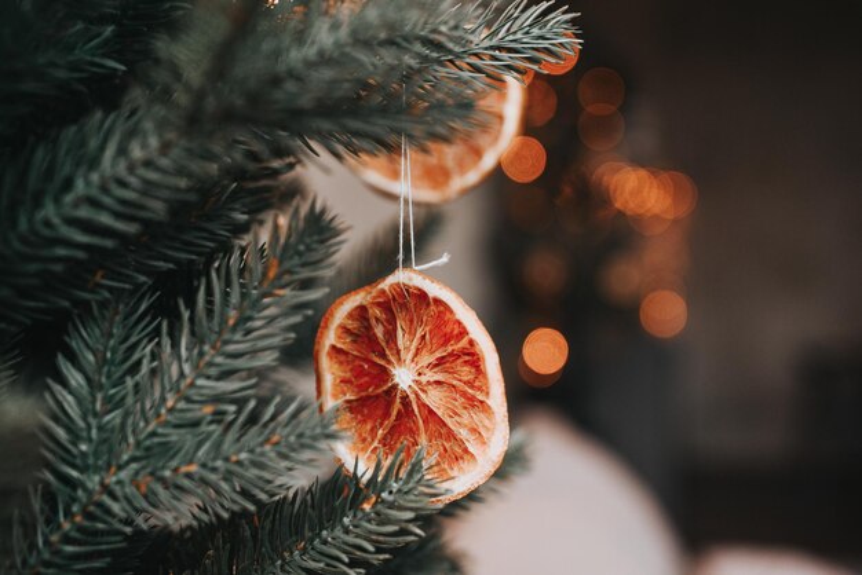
- what is distance of the dried fruit ornament at (413, 374) to the camera
- 34.6 centimetres
- the dried fruit ornament at (413, 374), width
- 5.0 centimetres
- how long is the thing, the dried fruit ornament at (413, 374)
- 9.8 centimetres
